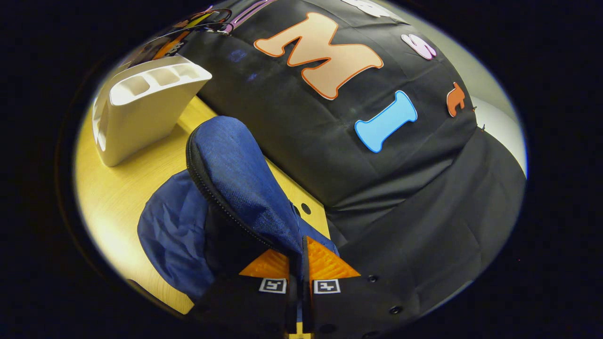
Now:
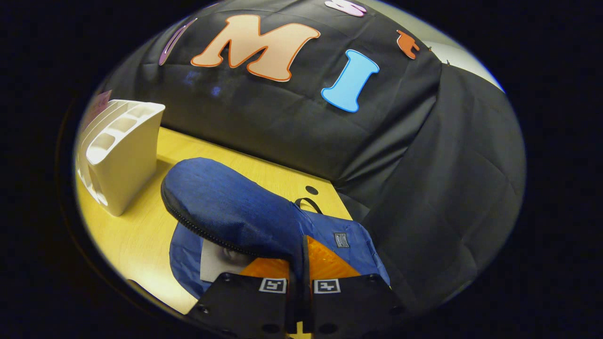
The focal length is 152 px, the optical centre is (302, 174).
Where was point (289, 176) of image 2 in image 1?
[290, 188]
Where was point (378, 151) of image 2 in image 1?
[379, 194]
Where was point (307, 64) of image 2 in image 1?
[357, 90]
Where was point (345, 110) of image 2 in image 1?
[368, 148]
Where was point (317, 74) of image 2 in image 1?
[360, 103]
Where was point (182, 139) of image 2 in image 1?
[208, 114]
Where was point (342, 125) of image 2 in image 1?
[359, 161]
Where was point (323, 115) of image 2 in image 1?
[346, 145]
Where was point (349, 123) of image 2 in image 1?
[366, 161]
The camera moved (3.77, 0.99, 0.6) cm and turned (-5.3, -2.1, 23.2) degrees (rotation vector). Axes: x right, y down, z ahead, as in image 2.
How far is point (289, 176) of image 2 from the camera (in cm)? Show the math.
In image 1: (290, 188)
Lens distortion: small
With the camera's turn undone = (290, 188) rotated by (5.3, 2.1, -23.2) degrees = (299, 177)
Disparity in x = 299 − 289 = 10 px
Pixels from centre = 299 − 302 = -3 px
Depth = (focal length × move right − pixels from centre × move ahead) ÷ disparity = (152 × 3.77 − (-3) × 0.6) ÷ 10 = (573.04 − (-1.8)) ÷ 10 = 574.84 ÷ 10 = 57.5 cm
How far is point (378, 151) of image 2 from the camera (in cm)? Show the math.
In image 1: (379, 194)
Lens distortion: too large to triangulate
Estimated depth ≈ 64.9 cm
